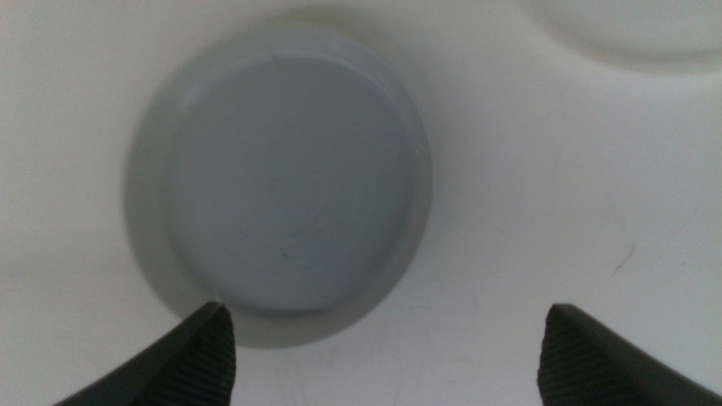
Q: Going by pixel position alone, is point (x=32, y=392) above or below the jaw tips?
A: Below.
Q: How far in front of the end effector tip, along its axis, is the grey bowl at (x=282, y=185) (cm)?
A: 18.8
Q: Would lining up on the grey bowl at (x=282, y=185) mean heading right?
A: No.
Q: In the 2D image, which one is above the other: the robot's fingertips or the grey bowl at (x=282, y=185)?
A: The grey bowl at (x=282, y=185).
